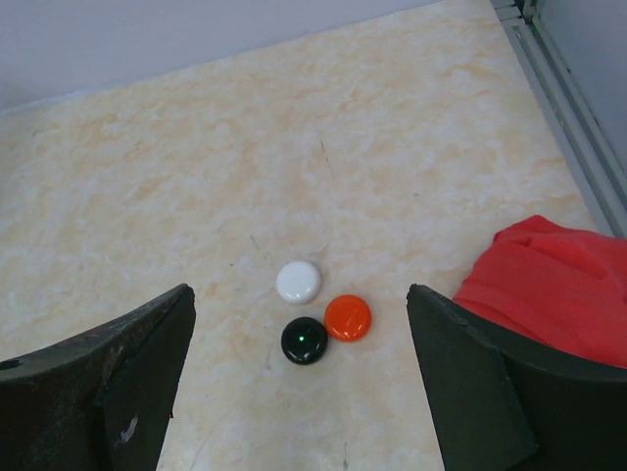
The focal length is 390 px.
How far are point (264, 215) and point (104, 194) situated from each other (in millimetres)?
271

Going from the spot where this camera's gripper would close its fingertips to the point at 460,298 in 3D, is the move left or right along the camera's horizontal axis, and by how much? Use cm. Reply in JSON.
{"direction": "right", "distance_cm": 13.4}

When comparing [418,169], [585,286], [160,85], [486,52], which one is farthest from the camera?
[160,85]

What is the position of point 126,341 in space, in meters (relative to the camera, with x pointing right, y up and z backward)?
(-0.045, -0.025, -0.092)

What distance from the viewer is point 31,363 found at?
0.074 m

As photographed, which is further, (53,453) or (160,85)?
(160,85)

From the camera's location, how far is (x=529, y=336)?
281mm

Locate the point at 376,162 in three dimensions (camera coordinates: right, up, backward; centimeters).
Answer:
(8.1, 9.7, -48.9)

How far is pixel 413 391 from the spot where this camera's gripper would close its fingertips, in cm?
26.6

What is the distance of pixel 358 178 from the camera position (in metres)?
0.485

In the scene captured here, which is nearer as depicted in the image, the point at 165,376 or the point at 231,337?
the point at 165,376

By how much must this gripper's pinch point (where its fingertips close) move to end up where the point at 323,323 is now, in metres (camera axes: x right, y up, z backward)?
(0.014, -0.068, -0.251)

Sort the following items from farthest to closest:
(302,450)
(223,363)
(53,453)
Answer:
(223,363) > (302,450) > (53,453)

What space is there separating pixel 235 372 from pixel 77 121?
55.7 cm

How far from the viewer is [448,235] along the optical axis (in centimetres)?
42.3

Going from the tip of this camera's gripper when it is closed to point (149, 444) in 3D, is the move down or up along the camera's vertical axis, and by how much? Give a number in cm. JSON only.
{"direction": "down", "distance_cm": 3.6}

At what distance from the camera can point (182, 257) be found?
0.494m

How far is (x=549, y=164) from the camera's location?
0.433 metres

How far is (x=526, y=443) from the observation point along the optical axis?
0.231ft

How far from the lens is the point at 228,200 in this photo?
517 millimetres

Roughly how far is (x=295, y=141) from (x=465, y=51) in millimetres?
273

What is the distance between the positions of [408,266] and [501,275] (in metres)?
0.108

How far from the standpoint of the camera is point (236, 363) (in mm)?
415

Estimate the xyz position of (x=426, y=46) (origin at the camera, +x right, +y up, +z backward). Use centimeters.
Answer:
(16.6, 28.2, -55.9)

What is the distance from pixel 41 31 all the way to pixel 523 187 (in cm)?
74.6

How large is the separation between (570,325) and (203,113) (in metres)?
0.556

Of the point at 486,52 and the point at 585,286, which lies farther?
the point at 486,52
